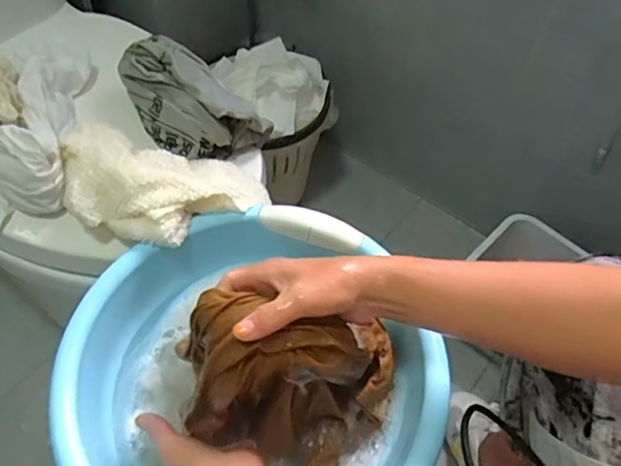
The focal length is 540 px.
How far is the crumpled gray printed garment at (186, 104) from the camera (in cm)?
64.3
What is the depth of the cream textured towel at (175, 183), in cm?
57.3
